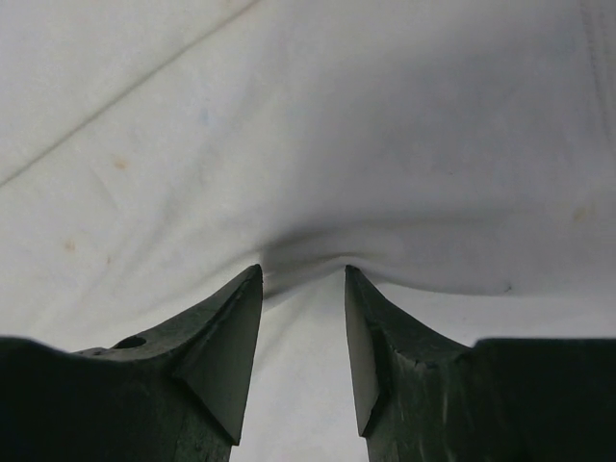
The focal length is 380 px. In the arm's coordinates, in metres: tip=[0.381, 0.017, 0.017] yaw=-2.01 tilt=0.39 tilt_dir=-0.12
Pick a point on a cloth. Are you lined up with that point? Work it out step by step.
Cloth: pixel (424, 143)
Spot straight below the gripper: (303, 270)
Offset right in the image ≈ 0.041 m
Offset up in the image ≈ 0.054 m
Image right, in the arm's axes = (cos(yaw), sin(yaw)) = (cos(-2.01), sin(-2.01)) = (-0.425, -0.905)
Image up, in the arm's axes = (-sin(yaw), cos(yaw)) = (0.905, -0.425)
Move = offset right × image right + offset up × image up = 0.041 × (-0.425, -0.905) + 0.054 × (0.905, -0.425) = (0.031, -0.060) m
Target = tip + move = (0.381, 0.017) + (0.031, -0.060) = (0.412, -0.043) m
Length of the move = √(0.031² + (-0.060)²) = 0.068 m
Lined up (within 0.02 m)? 0.068 ≥ 0.02, so no
